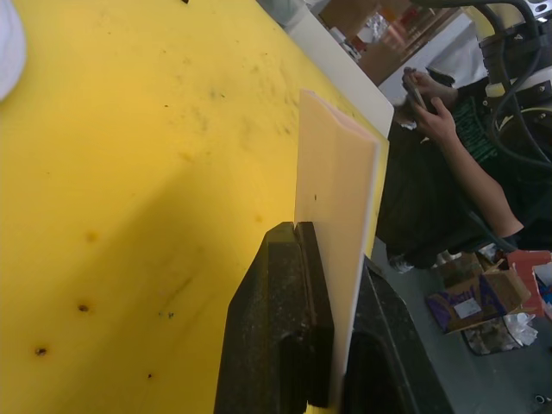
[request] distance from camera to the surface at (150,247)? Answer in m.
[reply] 0.127
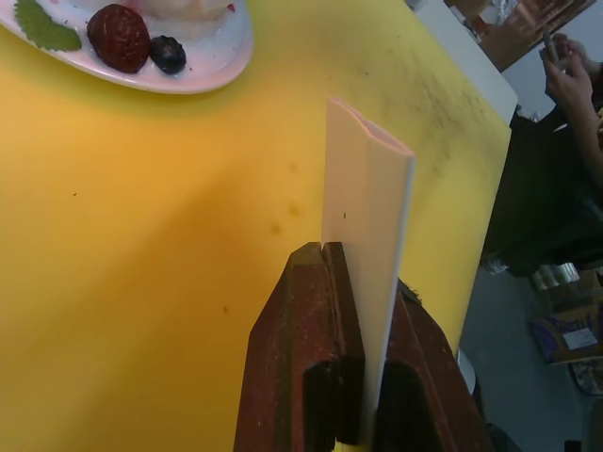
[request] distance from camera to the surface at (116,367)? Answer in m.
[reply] 0.098
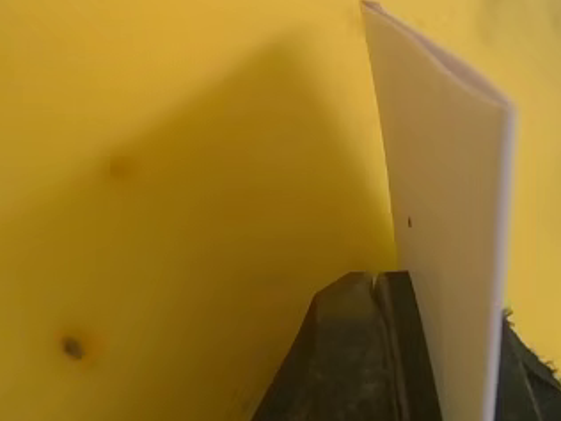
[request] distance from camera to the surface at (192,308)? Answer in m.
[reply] 0.091
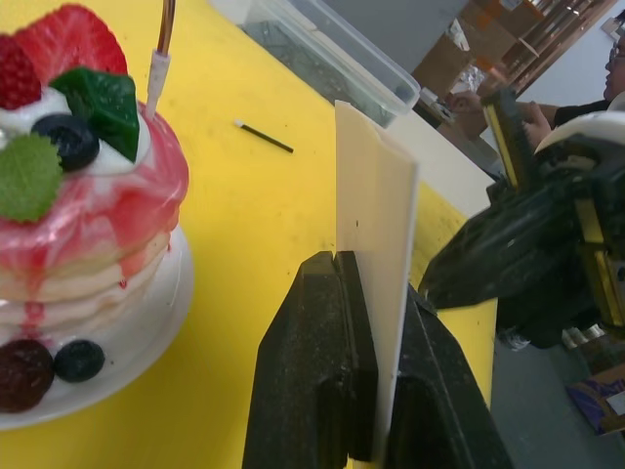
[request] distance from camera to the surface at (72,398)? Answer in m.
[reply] 0.120
